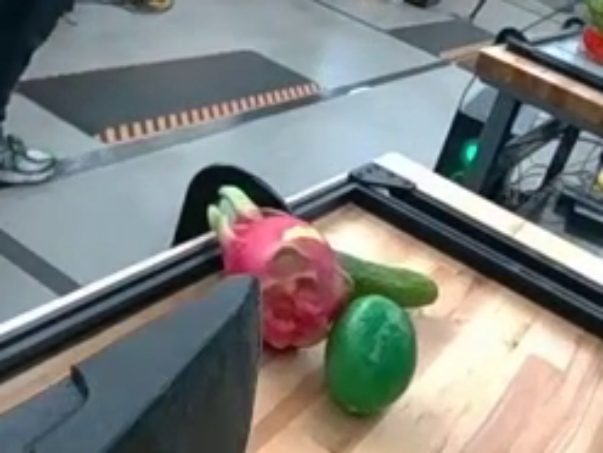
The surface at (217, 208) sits 0.68 m from the camera.
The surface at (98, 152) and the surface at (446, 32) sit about 3.46 m from each other.
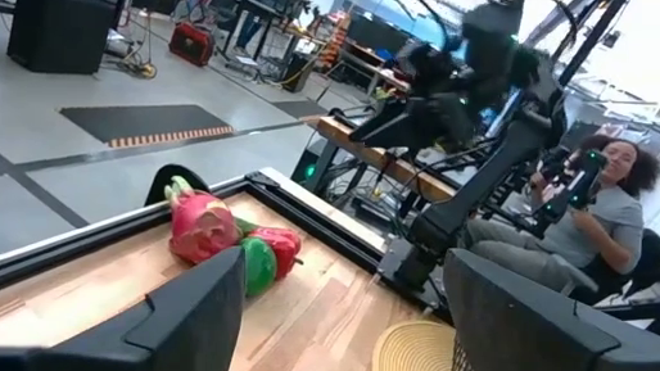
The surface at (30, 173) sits 1.91 m from the camera.
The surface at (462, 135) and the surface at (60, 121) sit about 2.66 m from each other.
